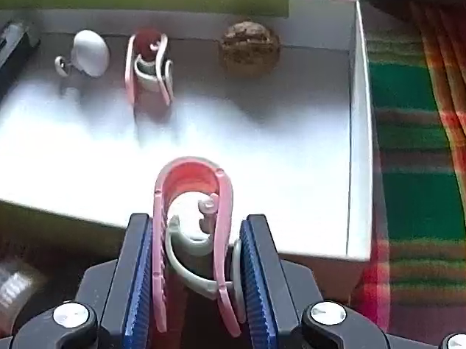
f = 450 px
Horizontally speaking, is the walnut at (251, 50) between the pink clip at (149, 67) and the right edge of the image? yes
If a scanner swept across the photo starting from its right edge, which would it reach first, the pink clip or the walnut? the walnut
